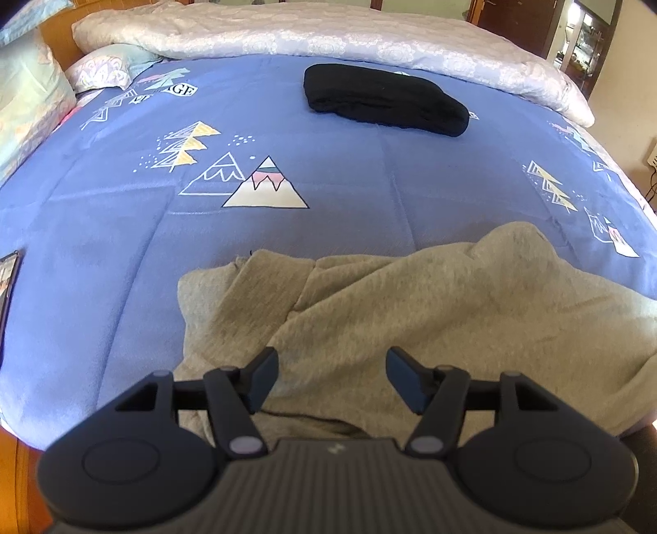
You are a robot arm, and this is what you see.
[INFO] the point at [471, 168] depth value: 14.7 inches
[INFO] range to the point at [223, 55]: 24.2 inches
[INFO] measured depth of the blue bedspread at [123, 214]: 10.2 inches
[INFO] the point at [192, 166] z distance from camera: 12.3 inches
